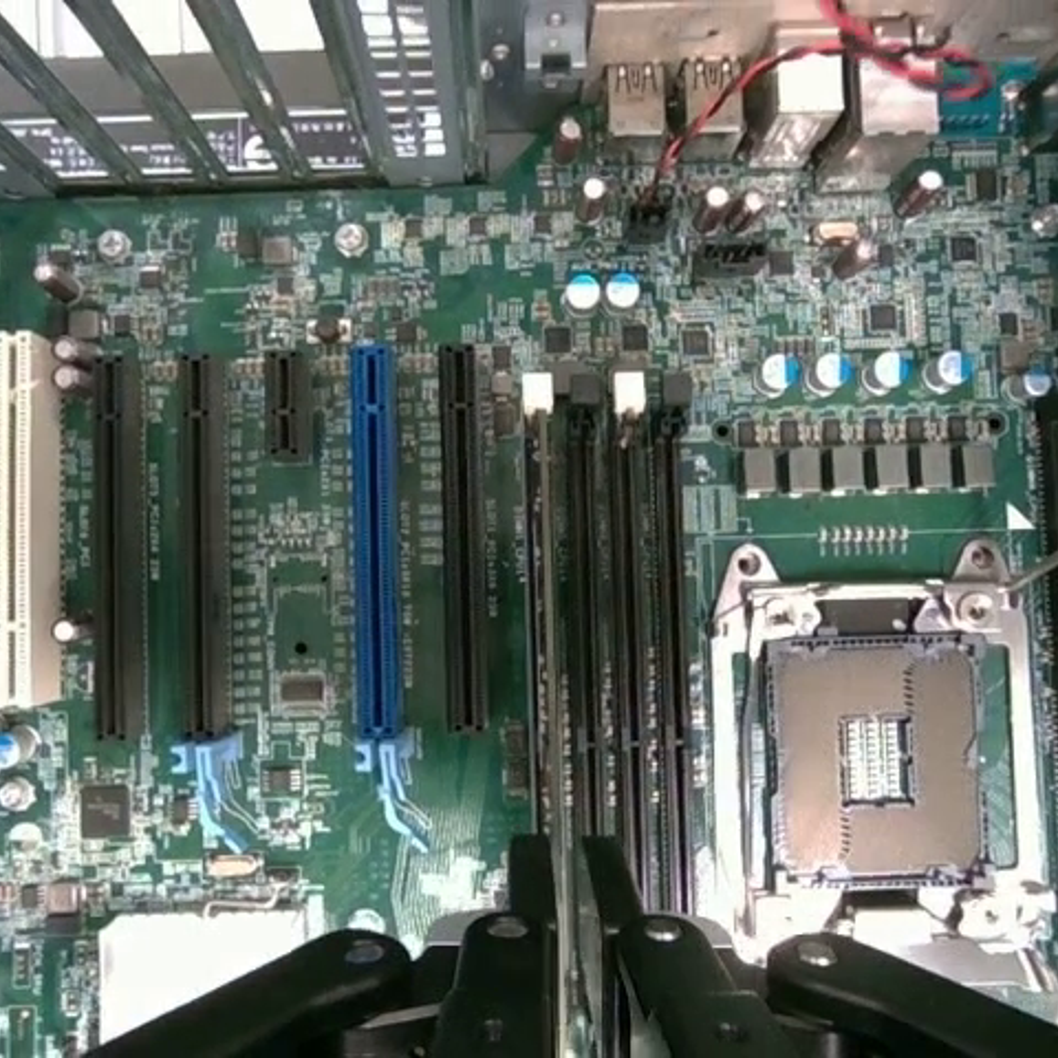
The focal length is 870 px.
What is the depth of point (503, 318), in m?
0.212
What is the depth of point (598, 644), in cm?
20.4
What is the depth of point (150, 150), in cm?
19.6
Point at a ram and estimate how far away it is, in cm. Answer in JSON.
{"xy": [549, 662], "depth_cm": 20.2}
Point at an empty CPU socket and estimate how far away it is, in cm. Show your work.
Location: (878, 750)
Edges: (870, 639), (880, 879)
Size in pixels = √((880 − 870)² + (879 − 639)²) = 240 px
Physical size ≈ 5.6 cm
Distance = focal length × physical size / size in pixels = 870 × 5.6 / 240 = 20.3 cm
